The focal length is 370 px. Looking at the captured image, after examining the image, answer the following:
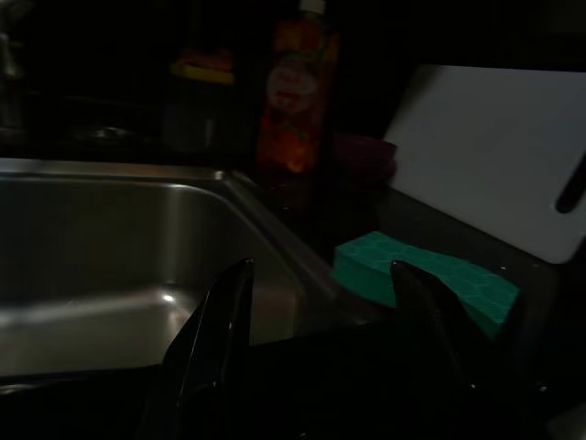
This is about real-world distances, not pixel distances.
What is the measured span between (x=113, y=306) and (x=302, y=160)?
0.338 m

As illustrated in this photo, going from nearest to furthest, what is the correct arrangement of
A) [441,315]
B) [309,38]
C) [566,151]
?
[441,315] → [566,151] → [309,38]

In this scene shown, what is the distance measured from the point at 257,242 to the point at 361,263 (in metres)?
0.181

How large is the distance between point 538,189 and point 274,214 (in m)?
0.306

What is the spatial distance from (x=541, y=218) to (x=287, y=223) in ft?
0.944

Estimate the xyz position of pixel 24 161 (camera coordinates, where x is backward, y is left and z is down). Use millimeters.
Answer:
(-450, 323, -60)

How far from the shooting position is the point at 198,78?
518 mm

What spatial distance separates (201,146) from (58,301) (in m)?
0.291

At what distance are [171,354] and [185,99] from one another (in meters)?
0.512

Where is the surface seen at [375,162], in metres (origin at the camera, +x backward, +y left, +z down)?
(-0.513, -0.118, -0.068)

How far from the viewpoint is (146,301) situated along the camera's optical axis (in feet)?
1.758

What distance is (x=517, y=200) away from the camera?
0.438 m

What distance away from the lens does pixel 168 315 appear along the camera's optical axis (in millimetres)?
527

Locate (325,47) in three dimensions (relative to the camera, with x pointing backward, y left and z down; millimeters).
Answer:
(-492, -46, -218)

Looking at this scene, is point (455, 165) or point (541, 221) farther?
point (455, 165)

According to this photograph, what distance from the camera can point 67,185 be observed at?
0.462 m

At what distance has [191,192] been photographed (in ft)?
1.711

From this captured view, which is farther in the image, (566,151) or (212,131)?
(212,131)

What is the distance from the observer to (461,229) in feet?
1.496

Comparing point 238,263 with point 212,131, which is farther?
point 212,131

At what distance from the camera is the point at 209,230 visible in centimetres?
51.0

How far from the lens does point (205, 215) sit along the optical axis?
515mm

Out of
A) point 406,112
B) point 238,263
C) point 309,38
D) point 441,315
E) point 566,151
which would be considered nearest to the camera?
point 441,315
